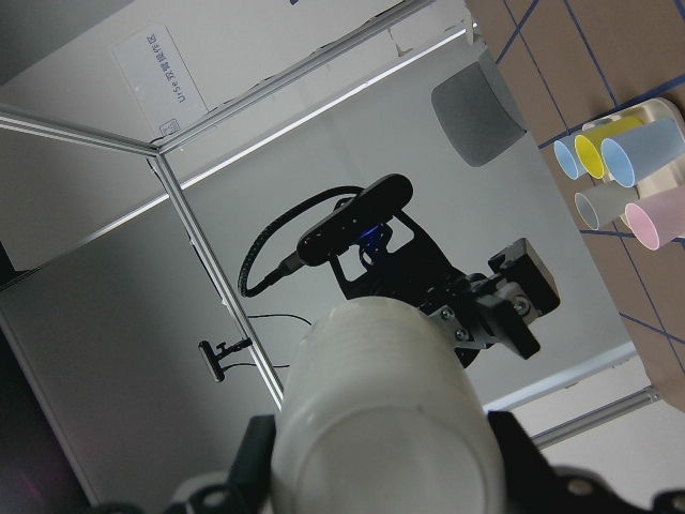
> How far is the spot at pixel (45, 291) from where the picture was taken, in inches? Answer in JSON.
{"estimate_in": 103.8}
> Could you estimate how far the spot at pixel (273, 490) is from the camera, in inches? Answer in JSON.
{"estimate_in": 4.9}
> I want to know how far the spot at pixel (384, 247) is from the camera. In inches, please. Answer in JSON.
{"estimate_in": 12.2}
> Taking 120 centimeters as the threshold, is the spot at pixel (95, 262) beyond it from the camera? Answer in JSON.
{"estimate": true}
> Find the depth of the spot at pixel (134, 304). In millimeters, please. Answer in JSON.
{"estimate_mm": 2568}
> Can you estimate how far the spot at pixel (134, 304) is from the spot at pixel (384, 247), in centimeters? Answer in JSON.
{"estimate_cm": 254.1}
